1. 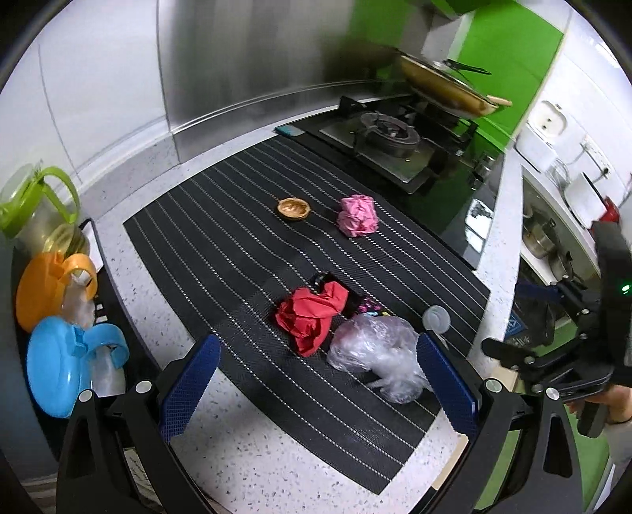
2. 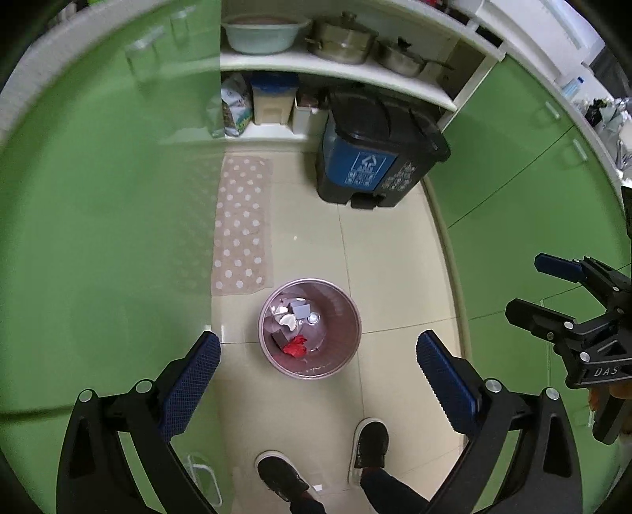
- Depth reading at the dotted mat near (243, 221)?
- 819 mm
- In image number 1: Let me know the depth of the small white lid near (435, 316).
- 242 mm
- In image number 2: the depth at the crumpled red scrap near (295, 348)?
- 575 mm
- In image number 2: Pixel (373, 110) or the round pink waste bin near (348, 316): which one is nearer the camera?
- The round pink waste bin near (348, 316)
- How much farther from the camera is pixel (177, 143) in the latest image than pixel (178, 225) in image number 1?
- 70 mm
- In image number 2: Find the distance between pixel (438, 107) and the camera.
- 811 mm
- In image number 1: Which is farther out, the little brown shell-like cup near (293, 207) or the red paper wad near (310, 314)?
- The little brown shell-like cup
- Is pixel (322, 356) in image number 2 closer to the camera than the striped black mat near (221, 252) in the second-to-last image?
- No
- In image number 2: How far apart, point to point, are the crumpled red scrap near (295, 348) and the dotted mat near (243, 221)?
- 483 mm
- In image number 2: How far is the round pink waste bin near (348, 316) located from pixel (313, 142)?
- 748 mm
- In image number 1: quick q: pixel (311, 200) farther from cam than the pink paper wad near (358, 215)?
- Yes
